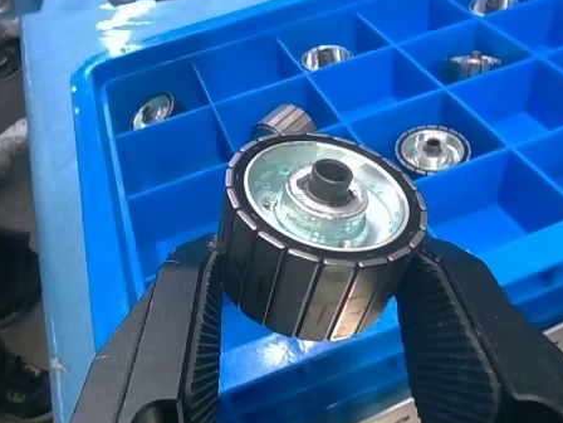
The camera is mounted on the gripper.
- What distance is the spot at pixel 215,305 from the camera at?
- Roughly 8.2 cm.
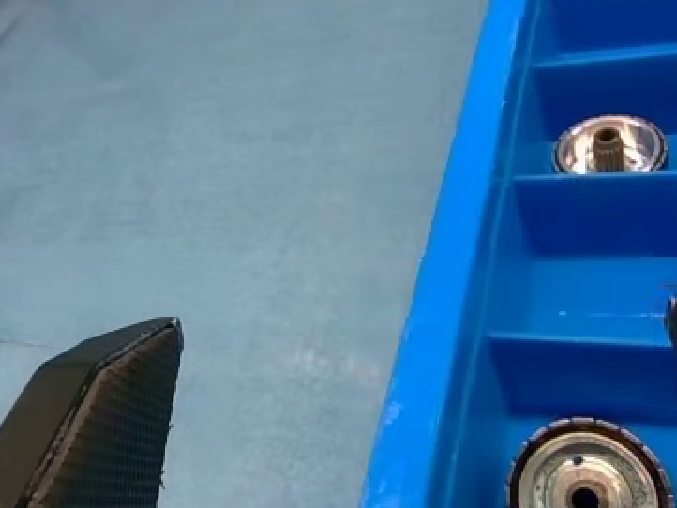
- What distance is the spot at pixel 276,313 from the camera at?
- Roughly 28.1 cm.
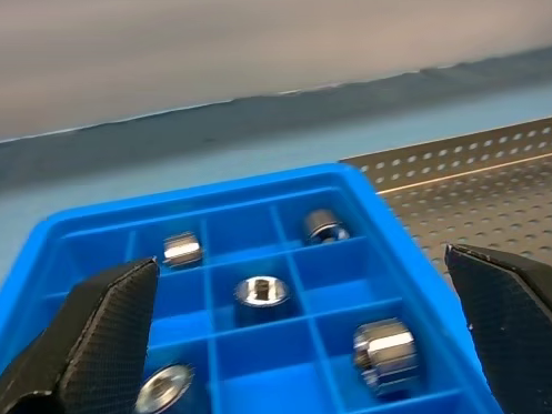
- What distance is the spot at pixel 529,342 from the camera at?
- Roughly 7.5 cm.
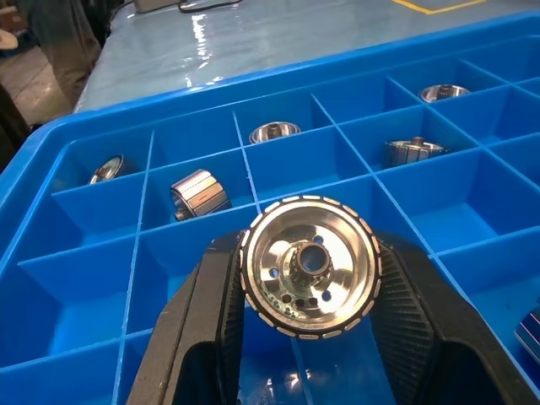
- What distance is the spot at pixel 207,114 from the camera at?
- Roughly 21.7 cm.
